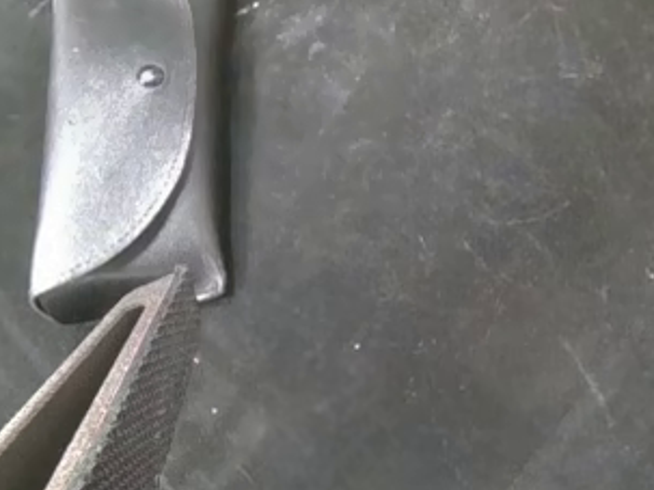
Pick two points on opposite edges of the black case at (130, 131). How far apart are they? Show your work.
True span ~ 6.5 cm
Edges: (45, 130), (216, 132)
Span in the image = sqrt((216 - 45)**2 + (132 - 130)**2) = 171 px
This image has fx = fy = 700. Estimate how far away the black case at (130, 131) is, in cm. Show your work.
Depth = focal length * true span / span in the image = 700 * 6.5 / 171 = 26.6 cm
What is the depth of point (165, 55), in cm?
26.9
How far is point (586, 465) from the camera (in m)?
0.236
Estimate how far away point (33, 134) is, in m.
0.313
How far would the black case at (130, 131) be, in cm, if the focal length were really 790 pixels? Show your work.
Depth = focal length * true span / span in the image = 790 * 6.5 / 171 = 30.0 cm
